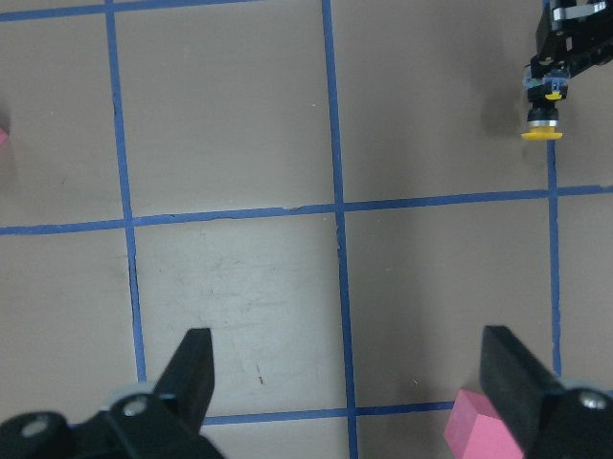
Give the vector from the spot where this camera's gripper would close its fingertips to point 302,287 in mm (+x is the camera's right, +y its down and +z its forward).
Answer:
(-25, 29, 350)

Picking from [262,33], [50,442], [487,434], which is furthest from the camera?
[262,33]

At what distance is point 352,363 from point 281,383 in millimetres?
86

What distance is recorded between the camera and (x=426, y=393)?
514mm

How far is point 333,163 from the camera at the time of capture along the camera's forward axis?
50.0 centimetres

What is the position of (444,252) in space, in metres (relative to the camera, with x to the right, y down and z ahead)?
(0.147, 0.028, 0.505)

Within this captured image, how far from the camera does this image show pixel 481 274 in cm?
50.6

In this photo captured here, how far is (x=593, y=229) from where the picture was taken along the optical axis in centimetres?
50.3

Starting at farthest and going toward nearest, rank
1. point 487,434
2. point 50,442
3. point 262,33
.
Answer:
point 262,33, point 487,434, point 50,442

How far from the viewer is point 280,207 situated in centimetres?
50.4

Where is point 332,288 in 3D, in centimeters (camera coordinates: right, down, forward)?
(2.1, 6.8, 50.9)

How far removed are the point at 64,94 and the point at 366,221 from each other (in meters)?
0.36

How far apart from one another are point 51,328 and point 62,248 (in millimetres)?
94

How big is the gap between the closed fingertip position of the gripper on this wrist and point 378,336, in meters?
0.37

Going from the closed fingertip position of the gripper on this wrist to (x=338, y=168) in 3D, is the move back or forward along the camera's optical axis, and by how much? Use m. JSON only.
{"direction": "forward", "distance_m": 0.342}

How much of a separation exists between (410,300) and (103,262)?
1.150 feet

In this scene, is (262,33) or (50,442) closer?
(50,442)

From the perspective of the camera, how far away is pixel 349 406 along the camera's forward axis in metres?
0.52

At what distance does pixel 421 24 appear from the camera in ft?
1.61

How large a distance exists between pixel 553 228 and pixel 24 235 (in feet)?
1.96

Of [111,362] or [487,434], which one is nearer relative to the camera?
[487,434]

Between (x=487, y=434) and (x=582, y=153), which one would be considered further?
(x=582, y=153)

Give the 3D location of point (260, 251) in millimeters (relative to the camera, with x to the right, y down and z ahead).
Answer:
(-61, 27, 507)

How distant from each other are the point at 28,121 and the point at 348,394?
0.47m

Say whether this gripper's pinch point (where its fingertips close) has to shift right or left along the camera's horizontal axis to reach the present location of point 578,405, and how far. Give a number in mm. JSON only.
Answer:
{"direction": "right", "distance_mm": 45}

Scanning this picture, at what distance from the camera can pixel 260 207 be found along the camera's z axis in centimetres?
50.4

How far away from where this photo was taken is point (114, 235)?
0.51 meters
